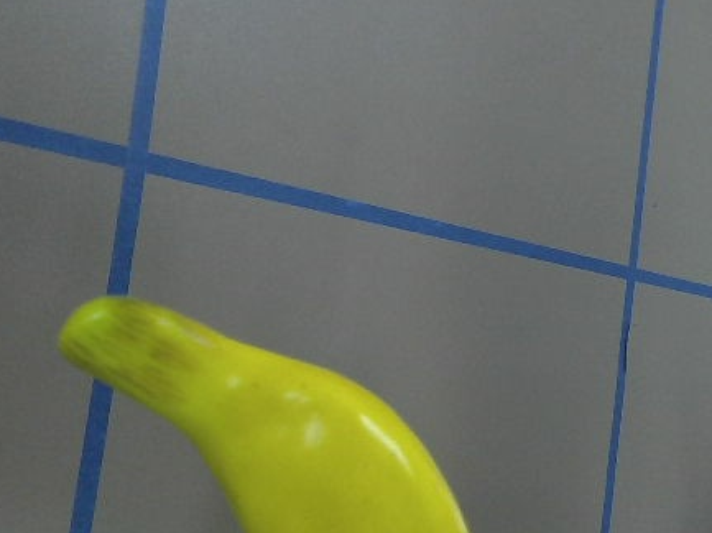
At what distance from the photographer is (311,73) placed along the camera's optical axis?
0.414 meters

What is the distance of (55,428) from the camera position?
33.7 centimetres

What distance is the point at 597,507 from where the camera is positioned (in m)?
0.568

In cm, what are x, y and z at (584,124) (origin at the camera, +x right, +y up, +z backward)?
(16.2, 10.1, -55.0)

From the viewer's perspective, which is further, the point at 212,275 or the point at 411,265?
the point at 411,265

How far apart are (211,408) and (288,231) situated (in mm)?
275

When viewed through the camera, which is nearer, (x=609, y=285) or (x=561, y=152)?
(x=561, y=152)

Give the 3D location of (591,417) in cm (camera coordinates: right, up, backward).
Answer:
(17.1, -11.0, -56.2)

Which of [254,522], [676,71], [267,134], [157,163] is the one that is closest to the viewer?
[254,522]

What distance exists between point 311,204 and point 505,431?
0.690 feet

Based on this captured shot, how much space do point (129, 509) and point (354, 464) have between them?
26.4 centimetres

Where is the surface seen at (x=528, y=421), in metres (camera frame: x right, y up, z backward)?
(0.117, -0.106, -0.523)

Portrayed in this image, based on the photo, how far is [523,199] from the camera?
0.515 meters

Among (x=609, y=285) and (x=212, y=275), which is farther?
(x=609, y=285)

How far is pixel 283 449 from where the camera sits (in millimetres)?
131

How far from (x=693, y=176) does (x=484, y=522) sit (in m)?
0.336

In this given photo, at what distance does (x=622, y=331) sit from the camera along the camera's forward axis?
58.2 cm

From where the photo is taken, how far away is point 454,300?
18.87 inches

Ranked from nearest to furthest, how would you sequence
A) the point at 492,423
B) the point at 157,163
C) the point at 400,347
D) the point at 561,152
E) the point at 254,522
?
the point at 254,522 < the point at 157,163 < the point at 400,347 < the point at 492,423 < the point at 561,152

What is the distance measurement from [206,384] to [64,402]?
0.758ft

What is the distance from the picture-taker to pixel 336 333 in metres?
0.427

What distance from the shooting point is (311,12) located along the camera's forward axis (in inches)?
16.27

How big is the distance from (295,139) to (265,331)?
0.104 meters
